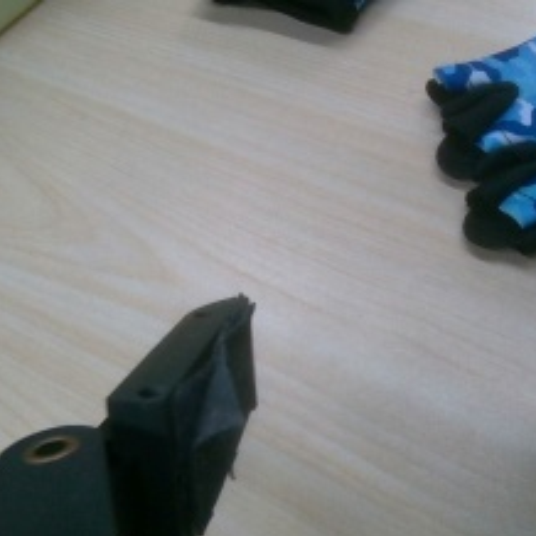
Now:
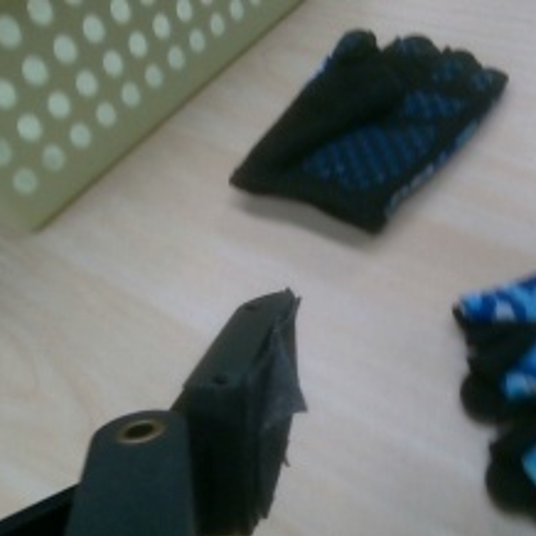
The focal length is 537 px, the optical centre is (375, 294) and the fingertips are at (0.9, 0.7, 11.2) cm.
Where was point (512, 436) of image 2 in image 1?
[488, 184]
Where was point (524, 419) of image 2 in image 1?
[501, 171]
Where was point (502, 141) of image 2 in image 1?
out of view
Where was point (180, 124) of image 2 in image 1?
out of view
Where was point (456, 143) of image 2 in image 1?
out of view
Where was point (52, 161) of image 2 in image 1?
out of view
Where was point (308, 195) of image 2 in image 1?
[274, 2]
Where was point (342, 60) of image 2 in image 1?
out of view
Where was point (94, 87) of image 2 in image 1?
out of view
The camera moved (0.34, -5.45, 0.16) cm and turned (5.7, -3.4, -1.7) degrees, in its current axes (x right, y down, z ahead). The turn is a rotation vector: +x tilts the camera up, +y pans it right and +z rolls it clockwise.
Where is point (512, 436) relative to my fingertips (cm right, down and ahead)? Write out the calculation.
Match in image 1: (488, 184)
Lens distortion: small
Corrected for the turn = (488, 184) rotated by (-5.7, 3.4, 1.7) degrees = (522, 241)
Shift in y = 241 − 436 = -195 px
Pixels from centre = 241 − 294 = -53 px
Depth = (focal length × move down − pixels from centre × move ahead) / shift = (537 × (-5.45) − (-53) × 0.16) / (-195) = (-2926.65 − (-8.48)) / (-195) = -2918.17 / (-195) = 15.0 cm
Right of the camera = (x − centre x) × depth / focal length = (512 − 375) × 15.0 / 537 = 3.8 cm
Down from the camera = (y − centre y) × depth / focal length = (436 − 294) × 15.0 / 537 = 4.0 cm
Offset = (right, down, depth) − fingertips = (3.8, 4.0, 15.0) − (0.9, 0.7, 11.2) = (2.9, 3.3, 3.8) cm
If I closed now, would that point be between the fingertips? no
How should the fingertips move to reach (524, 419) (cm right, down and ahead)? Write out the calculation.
Match in image 1: (501, 171)
Lens distortion: small
Corrected for the turn = (501, 171) rotated by (-5.7, 3.4, 1.7) degrees = (535, 229)
Shift in y = 229 − 419 = -190 px
Pixels from centre = 229 − 294 = -65 px
Depth = (focal length × move down − pixels from centre × move ahead) / shift = (537 × (-5.45) − (-65) × 0.16) / (-190) = (-2926.65 − (-10.4)) / (-190) = -2916.25 / (-190) = 15.3 cm
Right of the camera = (x − centre x) × depth / focal length = (524 − 375) × 15.3 / 537 = 4.2 cm
Down from the camera = (y − centre y) × depth / focal length = (419 − 294) × 15.3 / 537 = 3.6 cm
Offset = (right, down, depth) − fingertips = (4.2, 3.6, 15.3) − (0.9, 0.7, 11.2) = (3.3, 2.9, 4.1) cm
If I closed now, would that point be between the fingertips? no
